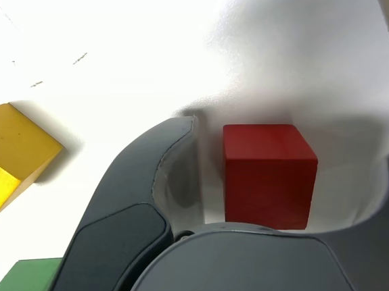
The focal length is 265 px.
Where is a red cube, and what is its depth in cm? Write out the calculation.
Pixel: (268, 187)
Edges: (225, 177), (315, 177)
Size in pixels = 315 − 225 = 90 px
Actual size ≈ 3.9 cm
Distance from the camera = focal length × actual size ÷ size in pixels = 265 × 3.9 ÷ 90 = 11.5 cm
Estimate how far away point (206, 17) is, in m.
0.13
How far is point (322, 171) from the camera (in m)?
0.16
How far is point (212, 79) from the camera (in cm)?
13.9
